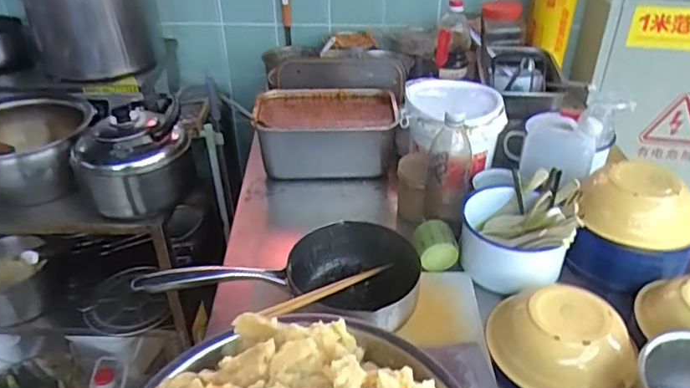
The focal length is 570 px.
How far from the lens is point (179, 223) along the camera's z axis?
5.065ft

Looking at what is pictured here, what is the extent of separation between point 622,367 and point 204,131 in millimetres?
957

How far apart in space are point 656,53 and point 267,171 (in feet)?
3.074

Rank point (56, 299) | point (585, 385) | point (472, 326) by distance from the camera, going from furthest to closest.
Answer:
point (56, 299) > point (472, 326) > point (585, 385)

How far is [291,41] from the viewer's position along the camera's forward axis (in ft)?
4.566

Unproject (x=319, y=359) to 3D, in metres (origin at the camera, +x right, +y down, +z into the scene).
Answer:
(-0.024, 0.160, 0.548)

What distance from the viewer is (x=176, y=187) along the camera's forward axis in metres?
1.039

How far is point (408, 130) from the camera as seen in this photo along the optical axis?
0.955 metres

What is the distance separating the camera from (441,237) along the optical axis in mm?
840

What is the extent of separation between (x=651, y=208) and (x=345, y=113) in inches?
20.47

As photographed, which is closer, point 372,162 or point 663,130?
point 372,162

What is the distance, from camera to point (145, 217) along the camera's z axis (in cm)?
110.5

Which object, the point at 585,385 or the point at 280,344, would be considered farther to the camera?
the point at 585,385

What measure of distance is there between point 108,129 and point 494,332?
797mm

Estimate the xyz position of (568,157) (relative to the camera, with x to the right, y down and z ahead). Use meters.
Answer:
(0.368, -0.060, 0.926)

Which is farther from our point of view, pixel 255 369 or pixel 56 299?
pixel 56 299

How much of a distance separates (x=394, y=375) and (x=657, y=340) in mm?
344

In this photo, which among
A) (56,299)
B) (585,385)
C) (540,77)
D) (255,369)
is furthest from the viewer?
(56,299)

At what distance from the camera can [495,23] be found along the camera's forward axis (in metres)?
1.252

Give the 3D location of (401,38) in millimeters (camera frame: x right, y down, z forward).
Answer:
(130, -359, 1309)

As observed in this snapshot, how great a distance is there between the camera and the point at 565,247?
77.8 centimetres

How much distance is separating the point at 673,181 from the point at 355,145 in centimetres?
51.4

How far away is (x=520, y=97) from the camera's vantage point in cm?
112.4
